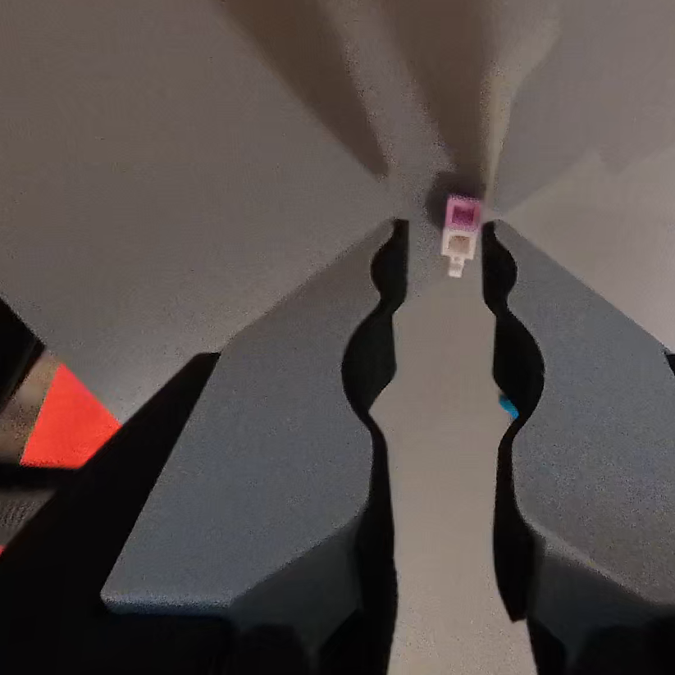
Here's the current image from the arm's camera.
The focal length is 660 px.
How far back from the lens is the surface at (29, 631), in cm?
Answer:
I'd estimate 7.0 centimeters.
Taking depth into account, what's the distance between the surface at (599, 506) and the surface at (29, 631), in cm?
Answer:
It's about 5.8 centimeters.
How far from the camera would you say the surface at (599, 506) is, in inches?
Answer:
2.8 inches.
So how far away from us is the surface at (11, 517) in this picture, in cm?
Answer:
It's roughly 41.6 centimeters from the lens.
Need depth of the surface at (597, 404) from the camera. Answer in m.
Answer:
It's roughly 0.083 meters from the lens.
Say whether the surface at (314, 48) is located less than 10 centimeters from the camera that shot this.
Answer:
Nope
